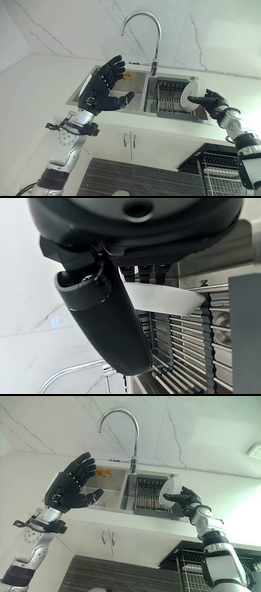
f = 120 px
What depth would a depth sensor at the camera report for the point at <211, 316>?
18 cm
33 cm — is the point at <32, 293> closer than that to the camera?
no
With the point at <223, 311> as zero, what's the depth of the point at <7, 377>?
24 cm
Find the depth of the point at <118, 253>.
6 cm
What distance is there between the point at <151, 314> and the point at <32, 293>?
41 cm
